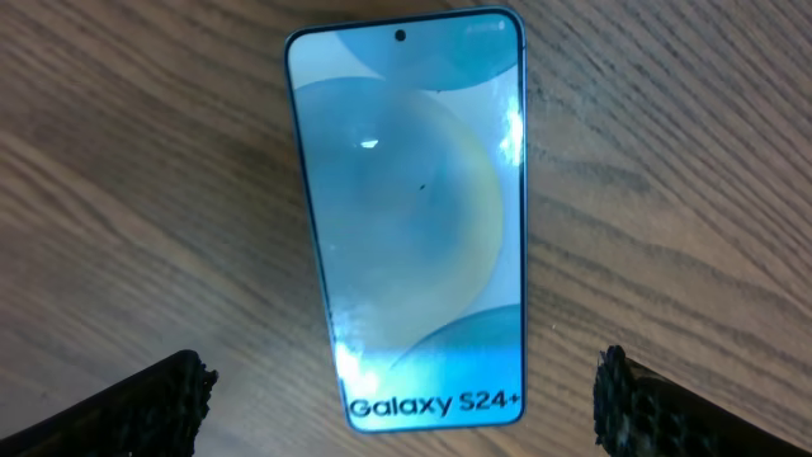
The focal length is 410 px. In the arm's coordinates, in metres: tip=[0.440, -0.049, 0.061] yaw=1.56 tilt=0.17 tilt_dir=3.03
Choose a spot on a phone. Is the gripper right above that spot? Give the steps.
Phone: at (407, 83)
Where the gripper would land: (402, 276)
Error right in the image ≈ 0.001 m
Error up in the image ≈ 0.067 m
Image right, in the arm's axes = (cos(yaw), sin(yaw)) = (cos(1.56), sin(1.56)) = (0.011, 1.000)
Image up, in the arm's axes = (-sin(yaw), cos(yaw)) = (-1.000, 0.011)
Move = error right · image right + error up · image up = 0.001 · (0.011, 1.000) + 0.067 · (-1.000, 0.011) = (-0.067, 0.002) m
Goal = tip + move = (0.440, -0.049) + (-0.067, 0.002) = (0.373, -0.047) m
Length of the move = √((-0.067)² + 0.002²) = 0.067 m
Lined up (within 0.02 m)? 0.067 ≥ 0.02, so no
